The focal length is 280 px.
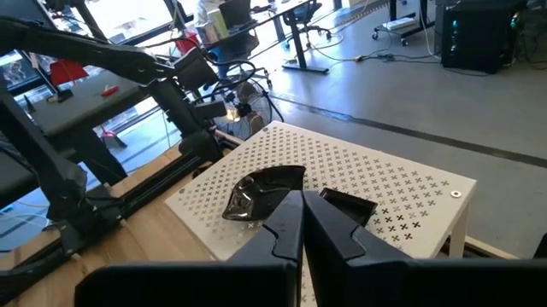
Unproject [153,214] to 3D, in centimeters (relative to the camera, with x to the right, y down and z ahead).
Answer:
(-28.8, 14.1, 63.1)

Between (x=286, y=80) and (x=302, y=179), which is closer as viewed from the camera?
(x=302, y=179)

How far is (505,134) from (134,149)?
3.21 m

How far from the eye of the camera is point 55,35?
0.44 m

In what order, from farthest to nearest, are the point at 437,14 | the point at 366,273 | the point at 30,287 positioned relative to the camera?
the point at 437,14 → the point at 30,287 → the point at 366,273

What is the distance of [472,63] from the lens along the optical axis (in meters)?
2.34

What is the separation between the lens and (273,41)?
393.1 cm

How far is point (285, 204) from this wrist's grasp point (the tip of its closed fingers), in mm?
20

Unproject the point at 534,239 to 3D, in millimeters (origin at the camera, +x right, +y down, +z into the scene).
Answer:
(1091, 368, 1169)

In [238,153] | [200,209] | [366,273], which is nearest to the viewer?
[366,273]

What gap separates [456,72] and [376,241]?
290.3cm

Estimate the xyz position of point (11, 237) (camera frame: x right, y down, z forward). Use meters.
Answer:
(-2.161, 0.683, 2.214)

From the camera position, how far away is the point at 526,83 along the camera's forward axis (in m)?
2.02

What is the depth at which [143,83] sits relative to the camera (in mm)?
499

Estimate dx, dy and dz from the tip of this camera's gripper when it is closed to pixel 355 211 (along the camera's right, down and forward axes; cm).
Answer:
(6.8, 4.1, 17.6)

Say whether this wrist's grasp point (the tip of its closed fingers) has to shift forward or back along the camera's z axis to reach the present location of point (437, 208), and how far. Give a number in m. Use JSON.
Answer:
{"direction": "forward", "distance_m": 0.159}

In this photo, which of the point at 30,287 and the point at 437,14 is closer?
the point at 30,287

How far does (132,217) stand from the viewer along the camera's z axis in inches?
25.35

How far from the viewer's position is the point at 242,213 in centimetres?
30.5

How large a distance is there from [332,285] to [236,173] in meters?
0.35

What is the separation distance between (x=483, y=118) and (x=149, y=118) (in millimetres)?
3503

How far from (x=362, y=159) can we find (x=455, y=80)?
8.110 ft

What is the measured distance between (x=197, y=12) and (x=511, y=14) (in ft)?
8.25

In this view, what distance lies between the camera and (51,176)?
524 mm

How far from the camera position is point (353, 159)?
14.17 inches

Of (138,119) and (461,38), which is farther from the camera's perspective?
(138,119)

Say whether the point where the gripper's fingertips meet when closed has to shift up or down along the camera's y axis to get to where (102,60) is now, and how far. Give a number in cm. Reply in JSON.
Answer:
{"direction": "up", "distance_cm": 17.8}
